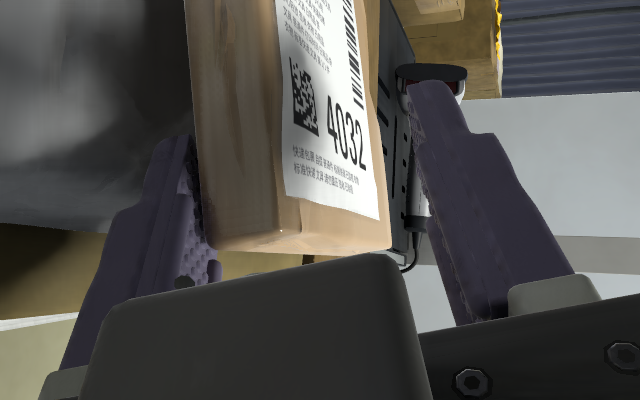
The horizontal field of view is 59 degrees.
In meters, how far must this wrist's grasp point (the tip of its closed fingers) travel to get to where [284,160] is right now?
0.018

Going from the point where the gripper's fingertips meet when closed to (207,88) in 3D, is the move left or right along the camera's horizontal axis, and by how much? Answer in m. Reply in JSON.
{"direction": "left", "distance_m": 0.025}

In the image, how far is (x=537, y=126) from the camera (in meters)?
1.934

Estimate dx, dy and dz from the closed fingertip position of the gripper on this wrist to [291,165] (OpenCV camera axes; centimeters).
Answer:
(-0.4, 0.5, -1.4)

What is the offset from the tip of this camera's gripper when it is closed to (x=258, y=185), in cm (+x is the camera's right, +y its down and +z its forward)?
(-1.2, 1.0, -2.1)

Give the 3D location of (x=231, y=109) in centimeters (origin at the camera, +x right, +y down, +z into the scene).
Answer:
(-2.2, -2.2, 13.8)

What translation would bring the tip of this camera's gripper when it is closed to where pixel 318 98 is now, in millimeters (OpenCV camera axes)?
(3, -17, 11)

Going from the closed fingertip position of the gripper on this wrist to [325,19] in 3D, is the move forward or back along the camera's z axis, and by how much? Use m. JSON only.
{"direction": "forward", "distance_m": 0.033}

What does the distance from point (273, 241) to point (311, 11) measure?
0.075m

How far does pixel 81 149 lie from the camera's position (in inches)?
5.30

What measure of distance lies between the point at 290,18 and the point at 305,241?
0.206 feet

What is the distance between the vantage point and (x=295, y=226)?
142 mm

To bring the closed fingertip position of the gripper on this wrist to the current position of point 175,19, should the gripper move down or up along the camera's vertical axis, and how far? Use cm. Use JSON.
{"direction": "up", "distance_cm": 4.1}

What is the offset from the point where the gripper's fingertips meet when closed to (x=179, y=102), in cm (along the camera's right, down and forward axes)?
(-4.0, -1.6, 1.6)

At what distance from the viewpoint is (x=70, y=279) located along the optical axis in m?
0.149

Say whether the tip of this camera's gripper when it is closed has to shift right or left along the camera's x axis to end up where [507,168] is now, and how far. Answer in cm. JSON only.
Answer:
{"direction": "right", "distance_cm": 4.0}

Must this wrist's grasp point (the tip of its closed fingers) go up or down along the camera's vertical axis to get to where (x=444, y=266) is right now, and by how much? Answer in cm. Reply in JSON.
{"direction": "down", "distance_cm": 2.8}

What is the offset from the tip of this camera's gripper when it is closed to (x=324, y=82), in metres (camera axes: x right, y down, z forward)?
(0.005, -0.024, 0.020)

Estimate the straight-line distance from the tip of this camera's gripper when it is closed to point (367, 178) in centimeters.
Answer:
6.0

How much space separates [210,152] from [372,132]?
110 millimetres
